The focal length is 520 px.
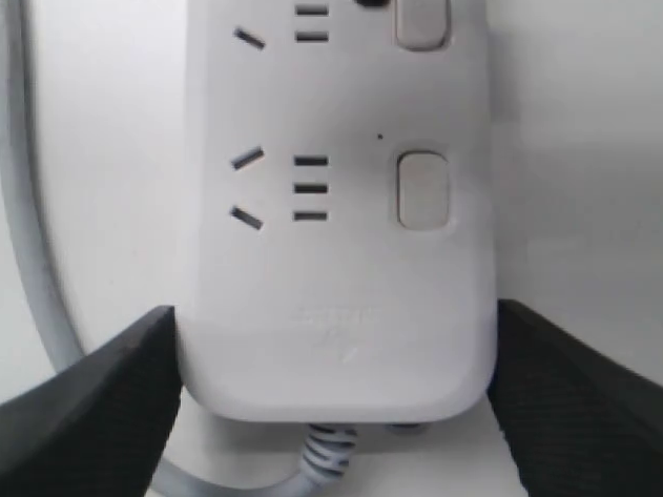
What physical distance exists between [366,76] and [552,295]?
0.077m

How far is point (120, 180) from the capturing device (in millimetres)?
142

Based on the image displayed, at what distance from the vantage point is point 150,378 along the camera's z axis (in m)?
0.103

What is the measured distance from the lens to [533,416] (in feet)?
0.337

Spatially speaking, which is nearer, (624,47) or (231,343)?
(231,343)

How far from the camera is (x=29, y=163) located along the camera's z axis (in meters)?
0.142

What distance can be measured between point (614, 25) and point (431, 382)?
11.5 cm

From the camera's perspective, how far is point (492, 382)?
123mm

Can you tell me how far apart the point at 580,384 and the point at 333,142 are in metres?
0.067

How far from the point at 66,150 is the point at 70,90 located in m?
0.017

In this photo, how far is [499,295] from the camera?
0.140 metres

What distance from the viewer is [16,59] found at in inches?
5.62

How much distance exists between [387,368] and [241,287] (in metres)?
0.035

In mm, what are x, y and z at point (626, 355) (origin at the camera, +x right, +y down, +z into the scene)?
(78, 28, 139)

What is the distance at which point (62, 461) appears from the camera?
0.072m

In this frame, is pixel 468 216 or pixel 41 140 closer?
pixel 468 216

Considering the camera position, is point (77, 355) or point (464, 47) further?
point (77, 355)

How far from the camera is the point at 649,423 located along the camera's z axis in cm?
7.5

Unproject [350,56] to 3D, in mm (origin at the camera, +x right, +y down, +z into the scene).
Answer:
(4, -44, 116)

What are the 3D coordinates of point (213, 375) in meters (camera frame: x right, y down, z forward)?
(-0.025, 0.026, 0.109)

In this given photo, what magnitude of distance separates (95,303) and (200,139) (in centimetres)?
5.7
